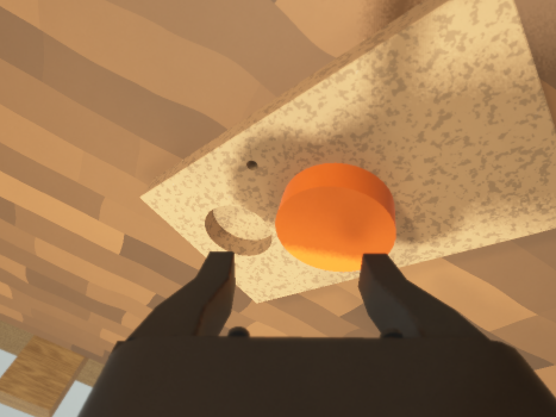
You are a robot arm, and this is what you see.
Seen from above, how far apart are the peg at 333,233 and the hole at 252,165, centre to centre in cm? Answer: around 4 cm
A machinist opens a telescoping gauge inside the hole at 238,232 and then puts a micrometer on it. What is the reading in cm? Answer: around 4 cm
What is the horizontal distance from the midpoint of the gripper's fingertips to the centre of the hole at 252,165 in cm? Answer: around 3 cm
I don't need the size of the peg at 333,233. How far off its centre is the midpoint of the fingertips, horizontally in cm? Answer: around 1 cm
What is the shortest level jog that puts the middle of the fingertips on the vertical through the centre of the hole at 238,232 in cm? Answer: around 5 cm
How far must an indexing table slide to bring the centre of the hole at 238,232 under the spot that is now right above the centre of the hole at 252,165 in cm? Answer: around 5 cm
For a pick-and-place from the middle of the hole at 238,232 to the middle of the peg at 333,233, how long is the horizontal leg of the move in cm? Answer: around 6 cm
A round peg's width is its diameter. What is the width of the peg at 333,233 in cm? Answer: around 5 cm
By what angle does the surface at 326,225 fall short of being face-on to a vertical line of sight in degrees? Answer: around 0°
